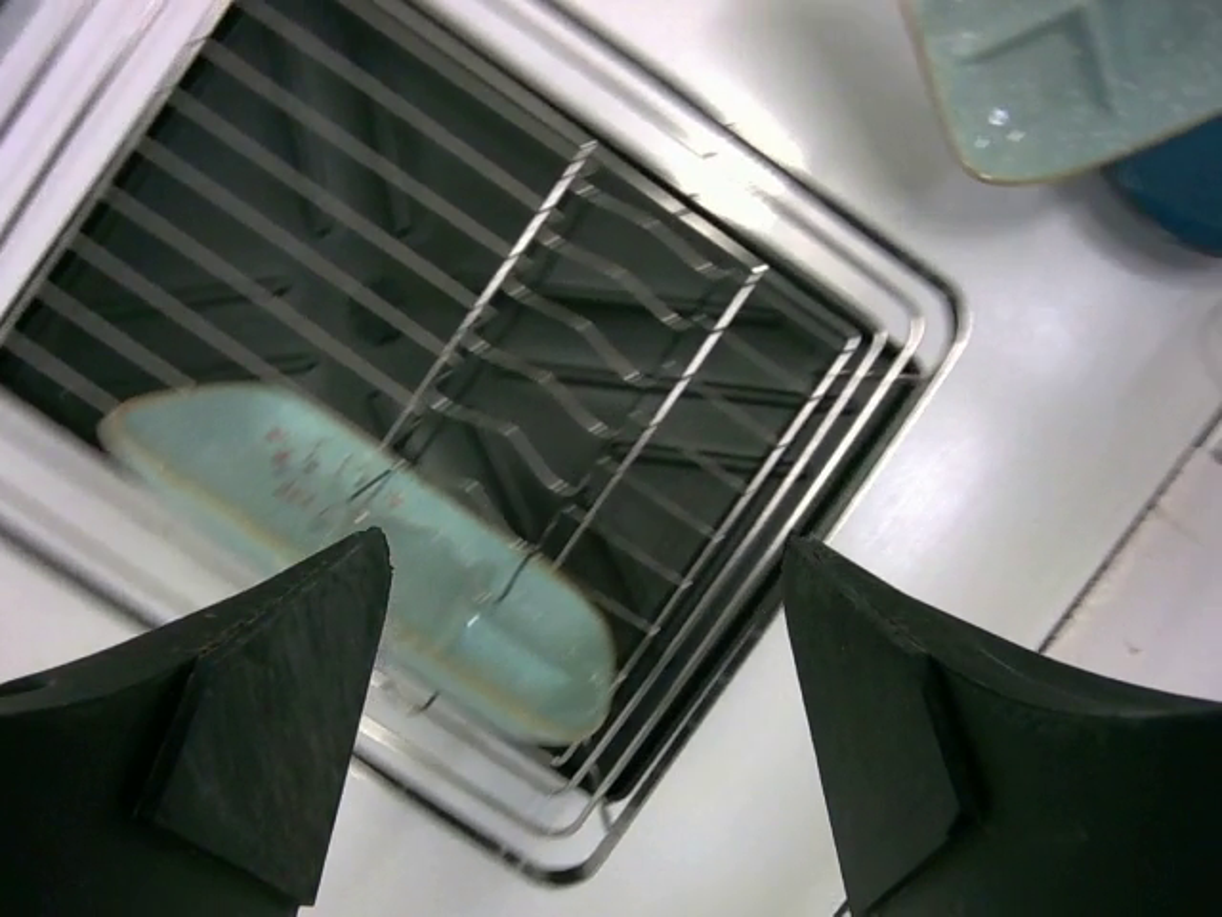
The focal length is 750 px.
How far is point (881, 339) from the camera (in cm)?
41.1
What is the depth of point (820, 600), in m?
0.121
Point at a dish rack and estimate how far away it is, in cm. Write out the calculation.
Pixel: (655, 363)
Edges: (122, 153), (776, 607)
Size in the image = sqrt((776 - 122)^2 + (607 - 153)^2) = 796 px
Actual size: about 42.8 cm
Depth = focal length * actual size / size in the image = 750 * 42.8 / 796 = 40.3 cm
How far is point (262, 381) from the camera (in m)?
0.410
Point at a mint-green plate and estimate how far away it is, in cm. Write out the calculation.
Pixel: (260, 467)
Edges: (143, 395), (606, 712)
Size in the image = sqrt((606 - 143)^2 + (712 - 395)^2) = 561 px
Actual size: about 21.7 cm
Depth = focal length * actual size / size in the image = 750 * 21.7 / 561 = 29.0 cm
